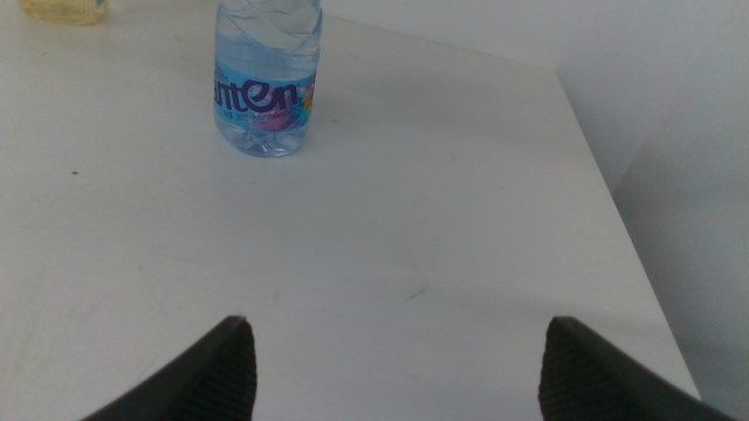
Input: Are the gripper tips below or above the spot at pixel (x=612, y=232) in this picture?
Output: The gripper tips appear below the spot at pixel (x=612, y=232) in the picture.
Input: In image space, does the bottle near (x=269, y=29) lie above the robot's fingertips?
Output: Yes.
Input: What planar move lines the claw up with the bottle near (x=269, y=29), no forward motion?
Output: About 71 millimetres left and 62 millimetres up.
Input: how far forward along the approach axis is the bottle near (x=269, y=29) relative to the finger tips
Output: The bottle near (x=269, y=29): 238 millimetres.
